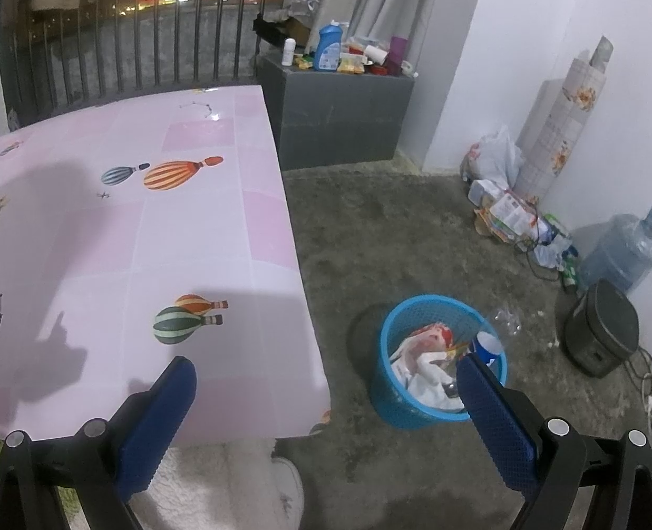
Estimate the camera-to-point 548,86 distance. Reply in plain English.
109.9 centimetres or so.
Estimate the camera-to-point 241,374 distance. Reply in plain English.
17.8 centimetres or so.
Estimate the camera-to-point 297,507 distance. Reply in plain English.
40.6 centimetres or so.
